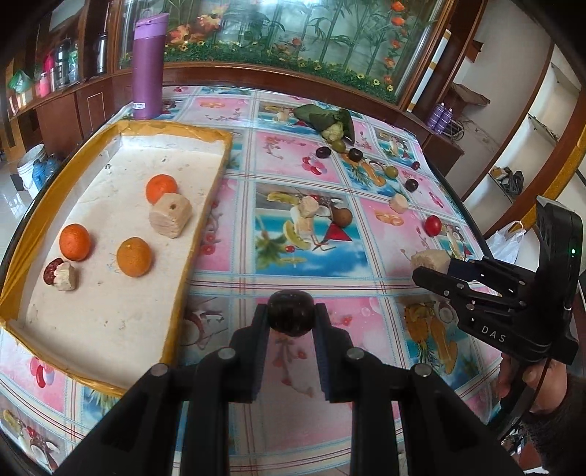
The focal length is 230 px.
1. need width of the dark round plum at pixel (289, 308)
Tell me briefly.
Approximately 0.024 m.
2. Which is closer to the camera if you compare the tall purple bottle at pixel (149, 83) and the dark round plum at pixel (289, 308)? Tell me briefly.
Should be the dark round plum.
